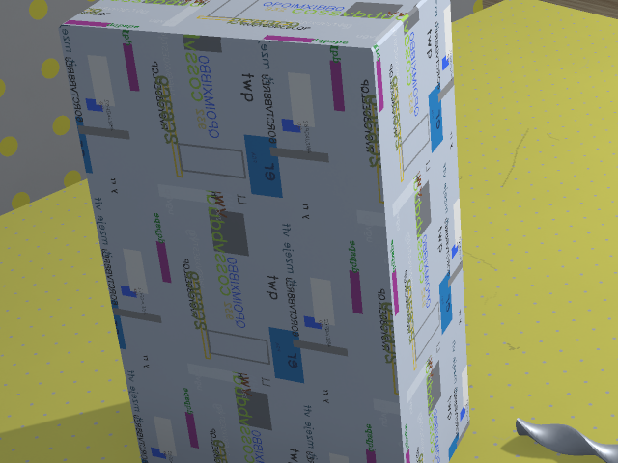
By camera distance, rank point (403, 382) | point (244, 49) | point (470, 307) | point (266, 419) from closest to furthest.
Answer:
1. point (244, 49)
2. point (403, 382)
3. point (266, 419)
4. point (470, 307)

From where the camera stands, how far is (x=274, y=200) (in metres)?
0.384

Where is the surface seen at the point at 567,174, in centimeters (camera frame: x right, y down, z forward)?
(11.9, -2.7, 62.9)

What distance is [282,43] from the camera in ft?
1.177

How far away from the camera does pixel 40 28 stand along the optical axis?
2.217ft

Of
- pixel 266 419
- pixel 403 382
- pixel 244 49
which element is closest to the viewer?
pixel 244 49

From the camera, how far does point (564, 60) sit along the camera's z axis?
74.9 centimetres

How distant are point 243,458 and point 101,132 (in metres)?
0.117

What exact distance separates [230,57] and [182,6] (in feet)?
0.111

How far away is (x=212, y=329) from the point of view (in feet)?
1.372

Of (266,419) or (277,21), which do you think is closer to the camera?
(277,21)

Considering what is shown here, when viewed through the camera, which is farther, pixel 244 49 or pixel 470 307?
pixel 470 307

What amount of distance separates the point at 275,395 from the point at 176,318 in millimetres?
39

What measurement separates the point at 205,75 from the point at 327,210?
0.050 metres

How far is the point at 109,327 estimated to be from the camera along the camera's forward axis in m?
0.549

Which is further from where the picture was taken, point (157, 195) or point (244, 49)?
point (157, 195)

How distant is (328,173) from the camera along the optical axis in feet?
1.220

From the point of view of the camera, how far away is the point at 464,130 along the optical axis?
68.1 cm

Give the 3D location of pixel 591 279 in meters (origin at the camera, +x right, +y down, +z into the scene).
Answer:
(0.113, 0.019, 0.546)

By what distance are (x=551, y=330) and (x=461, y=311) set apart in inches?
3.37

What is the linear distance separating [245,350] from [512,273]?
174mm

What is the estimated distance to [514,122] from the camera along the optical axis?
68.4 cm

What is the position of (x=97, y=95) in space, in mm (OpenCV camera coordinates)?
(-61, -39, 393)
